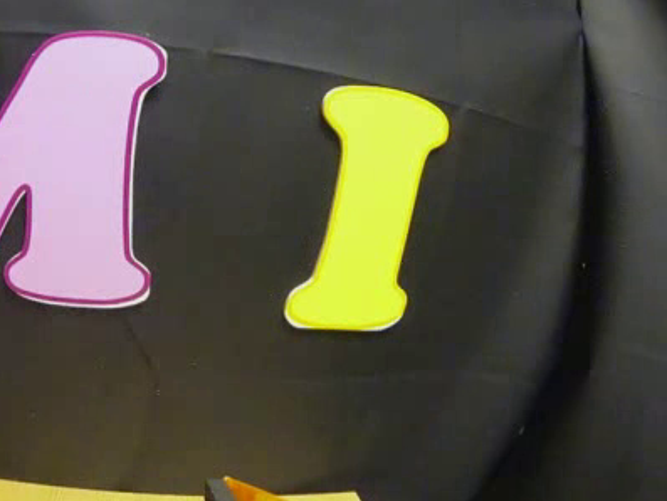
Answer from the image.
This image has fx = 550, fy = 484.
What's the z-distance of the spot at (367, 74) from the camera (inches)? 20.2 inches or so.
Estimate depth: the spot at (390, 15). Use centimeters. 51.9 centimeters.
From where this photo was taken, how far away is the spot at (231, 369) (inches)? Roughly 21.0 inches from the viewpoint.
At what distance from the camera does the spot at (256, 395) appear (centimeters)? Maybe 55.4 centimeters.
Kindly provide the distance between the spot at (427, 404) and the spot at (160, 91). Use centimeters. Around 49.6 centimeters.
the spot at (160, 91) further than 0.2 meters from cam Yes.
